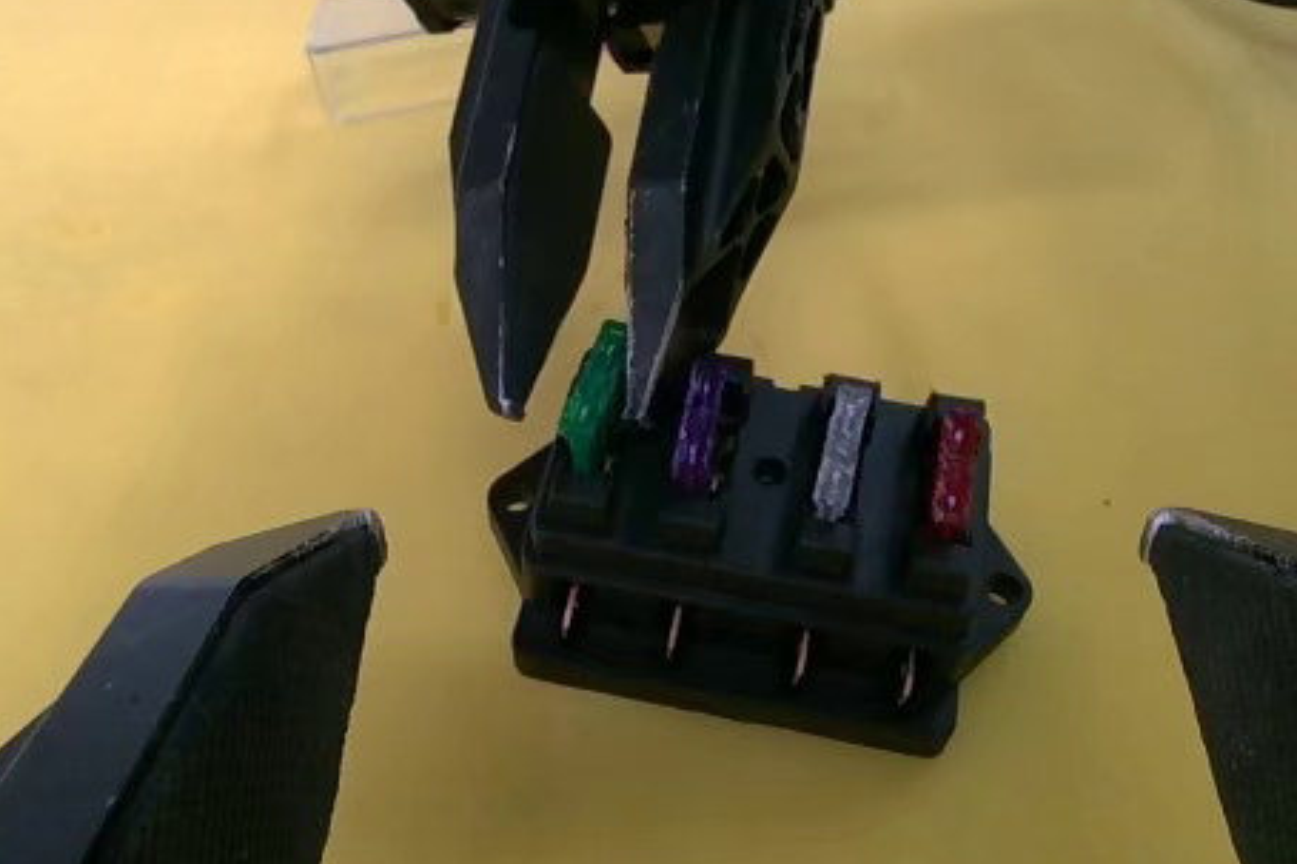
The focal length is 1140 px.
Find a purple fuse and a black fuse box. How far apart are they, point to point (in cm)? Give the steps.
Purple fuse: at (699, 426), depth ≈ 15.7 cm
Black fuse box: at (736, 605), depth ≈ 15.4 cm
Offset across the image ≈ 2.5 cm
Depth offset = 15.7 − 15.4 = 0.3 cm
Straight-line distance = √(offset across the image² + depth offset²) = √(2.5² + 0.3²) = 2.5 cm
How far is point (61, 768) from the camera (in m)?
0.062
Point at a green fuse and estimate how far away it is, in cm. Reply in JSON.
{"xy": [591, 412], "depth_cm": 15.9}
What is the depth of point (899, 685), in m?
0.156
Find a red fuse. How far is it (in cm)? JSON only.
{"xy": [959, 432], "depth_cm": 15.4}
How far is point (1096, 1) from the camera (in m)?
0.304
